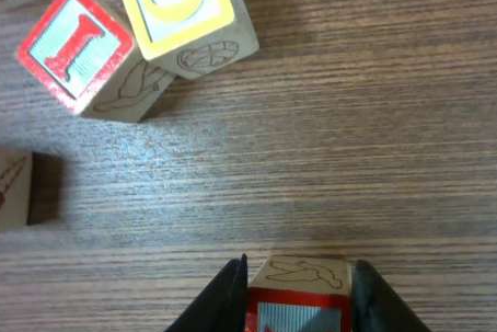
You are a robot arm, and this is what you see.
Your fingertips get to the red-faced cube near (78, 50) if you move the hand 0.07 m left, 0.05 m up and 0.03 m forward.
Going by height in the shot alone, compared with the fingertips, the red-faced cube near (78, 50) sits higher.
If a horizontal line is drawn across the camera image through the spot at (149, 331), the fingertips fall above it.
